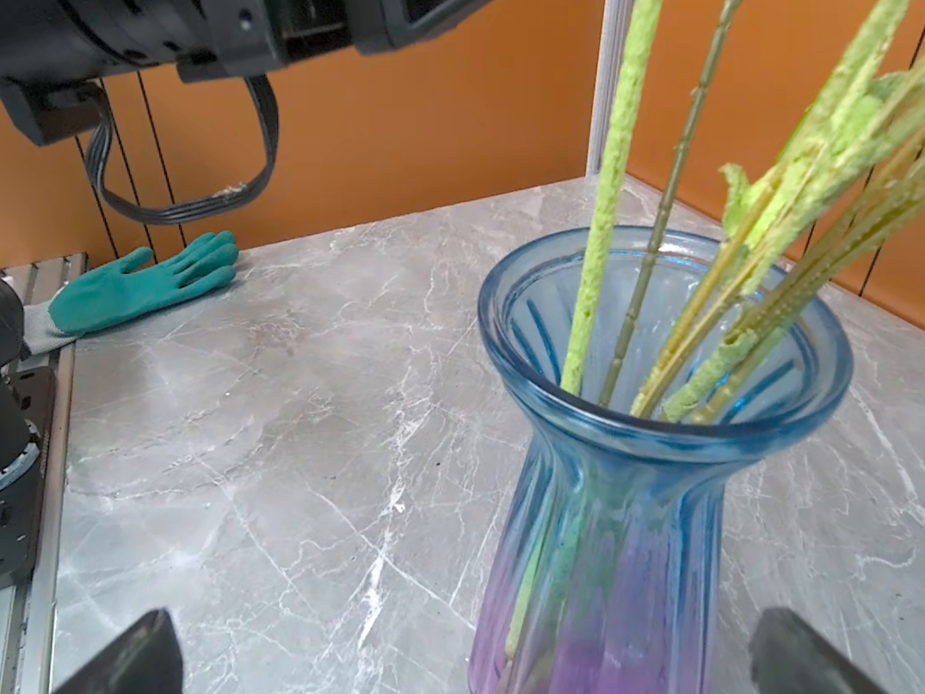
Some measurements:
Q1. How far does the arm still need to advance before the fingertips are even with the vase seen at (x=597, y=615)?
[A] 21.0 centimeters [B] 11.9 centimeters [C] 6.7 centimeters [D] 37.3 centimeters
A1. C

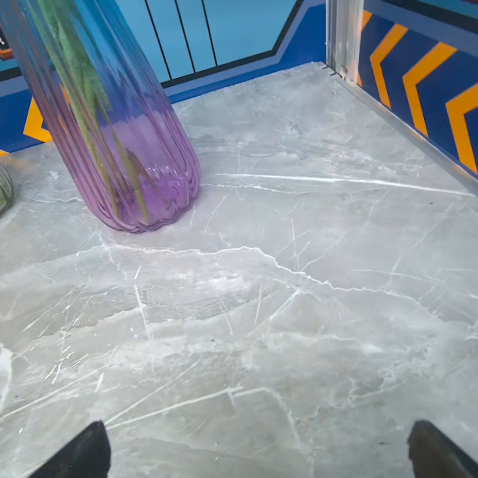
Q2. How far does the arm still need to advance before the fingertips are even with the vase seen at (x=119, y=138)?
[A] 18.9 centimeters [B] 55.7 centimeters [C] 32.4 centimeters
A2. A

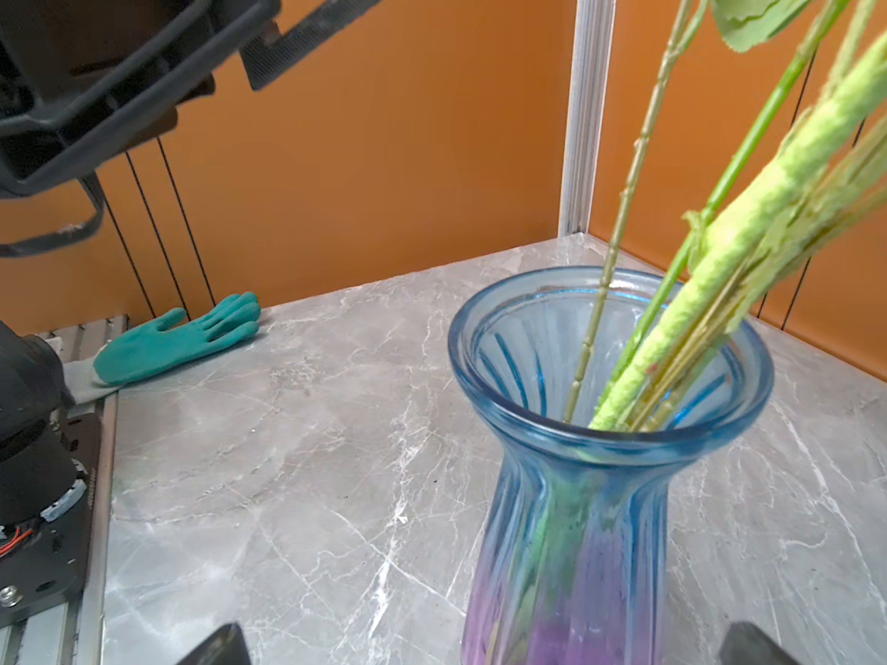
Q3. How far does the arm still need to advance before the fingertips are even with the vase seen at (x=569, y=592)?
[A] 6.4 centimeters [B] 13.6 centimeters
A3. A

